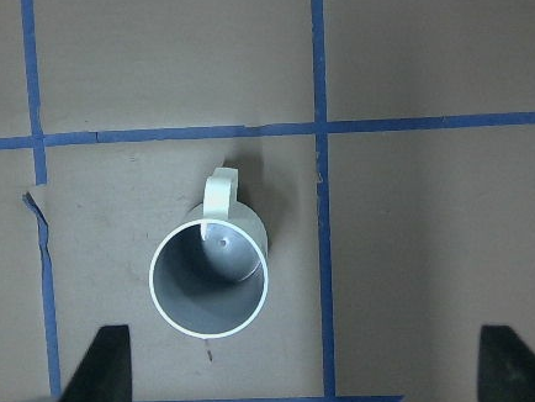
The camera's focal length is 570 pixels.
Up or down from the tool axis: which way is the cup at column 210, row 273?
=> Down
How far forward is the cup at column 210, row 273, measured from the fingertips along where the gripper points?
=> 31.6 cm
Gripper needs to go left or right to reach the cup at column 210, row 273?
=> Left
